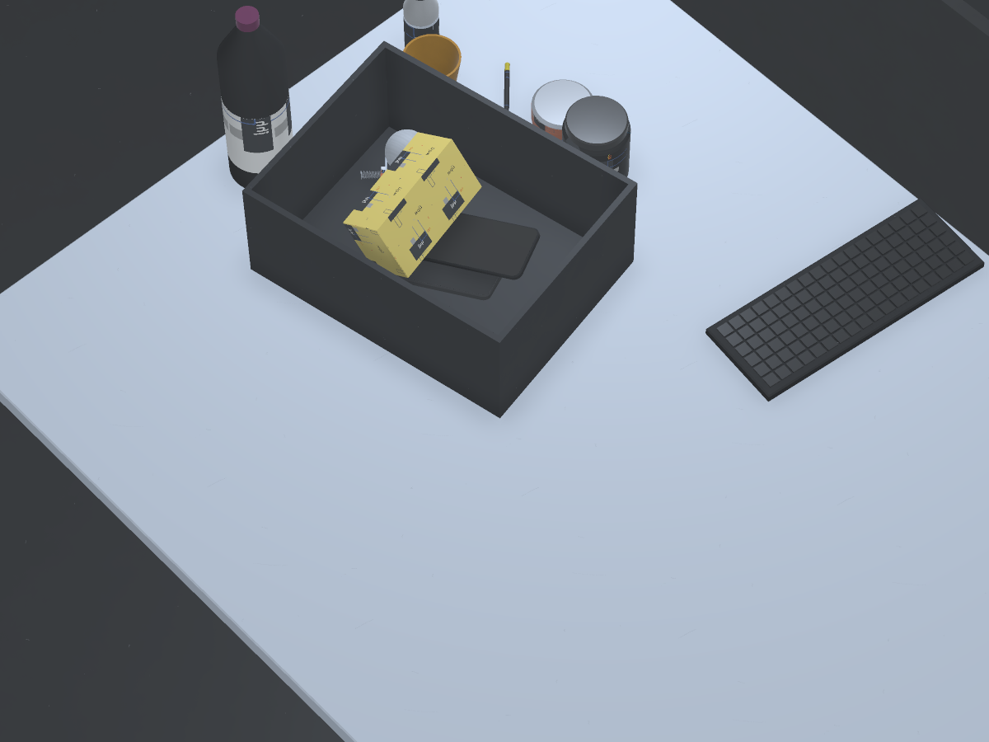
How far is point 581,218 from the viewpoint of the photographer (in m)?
4.354

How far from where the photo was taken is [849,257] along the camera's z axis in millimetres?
4351

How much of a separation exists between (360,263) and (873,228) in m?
0.698

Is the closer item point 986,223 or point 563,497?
point 563,497

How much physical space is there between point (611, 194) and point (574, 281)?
13.4 cm

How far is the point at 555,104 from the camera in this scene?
14.662 feet

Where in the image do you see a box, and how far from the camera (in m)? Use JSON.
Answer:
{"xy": [413, 204], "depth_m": 4.168}

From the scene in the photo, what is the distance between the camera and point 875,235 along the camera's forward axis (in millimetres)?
4369

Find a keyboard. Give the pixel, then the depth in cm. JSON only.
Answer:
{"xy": [844, 298], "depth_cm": 431.3}

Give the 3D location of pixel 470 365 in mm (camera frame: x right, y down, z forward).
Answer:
(-30, -7, 4181)

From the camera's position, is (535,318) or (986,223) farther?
(986,223)

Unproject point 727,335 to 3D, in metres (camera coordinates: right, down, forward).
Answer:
(0.299, -0.045, 4.285)

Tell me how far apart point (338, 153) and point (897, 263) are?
74.5cm

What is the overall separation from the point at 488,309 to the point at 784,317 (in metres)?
0.381

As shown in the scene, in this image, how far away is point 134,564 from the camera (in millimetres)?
5086

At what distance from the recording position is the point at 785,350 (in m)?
4.268

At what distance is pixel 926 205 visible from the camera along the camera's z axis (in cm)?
439.9

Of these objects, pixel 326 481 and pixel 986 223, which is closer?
pixel 326 481

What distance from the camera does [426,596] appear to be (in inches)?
161.01
